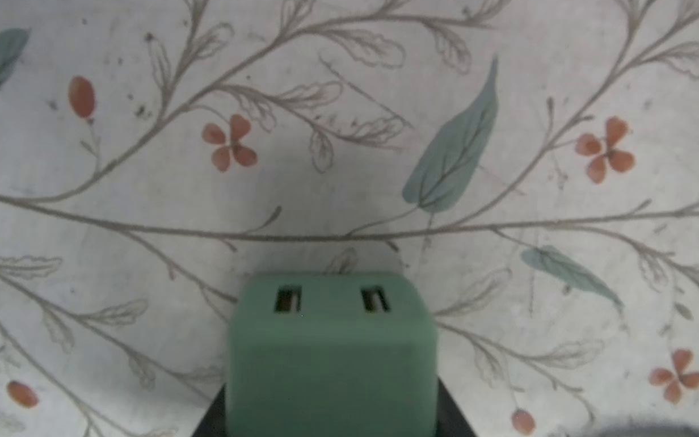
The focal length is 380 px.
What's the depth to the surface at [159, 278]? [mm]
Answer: 91
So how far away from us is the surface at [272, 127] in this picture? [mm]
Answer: 84
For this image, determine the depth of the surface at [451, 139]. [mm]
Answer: 88
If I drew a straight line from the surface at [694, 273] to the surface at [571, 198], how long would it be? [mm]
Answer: 39
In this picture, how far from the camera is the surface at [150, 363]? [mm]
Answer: 97
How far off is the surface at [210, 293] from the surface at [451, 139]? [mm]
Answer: 67
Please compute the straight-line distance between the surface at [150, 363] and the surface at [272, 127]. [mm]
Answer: 63
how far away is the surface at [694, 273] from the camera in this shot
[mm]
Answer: 103
